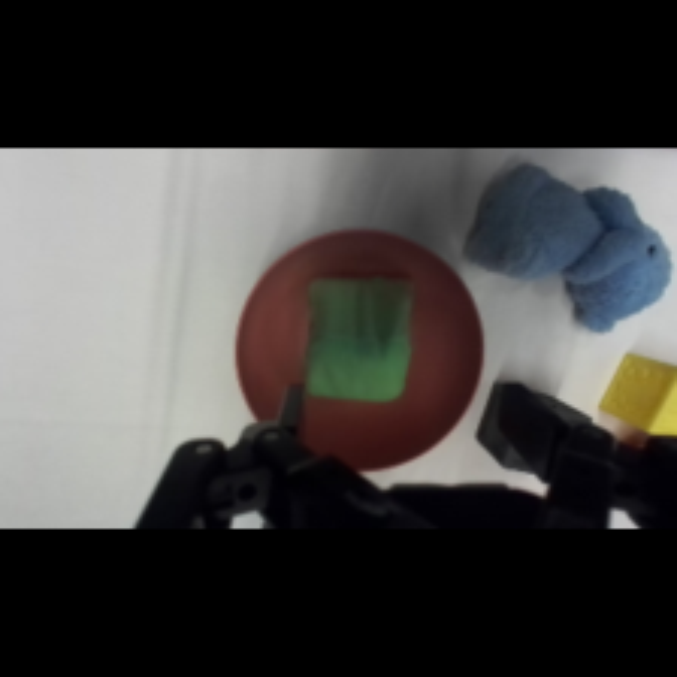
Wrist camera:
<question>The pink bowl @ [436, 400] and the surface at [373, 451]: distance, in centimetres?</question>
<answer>6.4cm</answer>
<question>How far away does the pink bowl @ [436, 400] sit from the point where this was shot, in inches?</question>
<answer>11.4in</answer>
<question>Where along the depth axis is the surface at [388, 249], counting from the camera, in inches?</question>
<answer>10.6in</answer>
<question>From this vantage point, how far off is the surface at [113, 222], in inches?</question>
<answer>11.5in</answer>
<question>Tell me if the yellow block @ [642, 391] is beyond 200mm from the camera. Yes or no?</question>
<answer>yes</answer>
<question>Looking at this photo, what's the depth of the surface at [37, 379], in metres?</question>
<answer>0.313m</answer>
